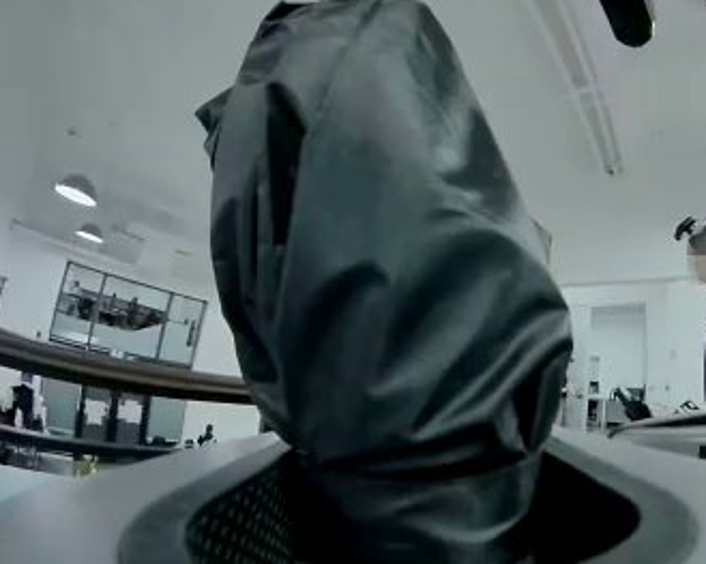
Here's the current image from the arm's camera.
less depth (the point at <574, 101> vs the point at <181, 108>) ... point at <574, 101>
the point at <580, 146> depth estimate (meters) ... 2.8
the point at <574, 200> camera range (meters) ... 3.3
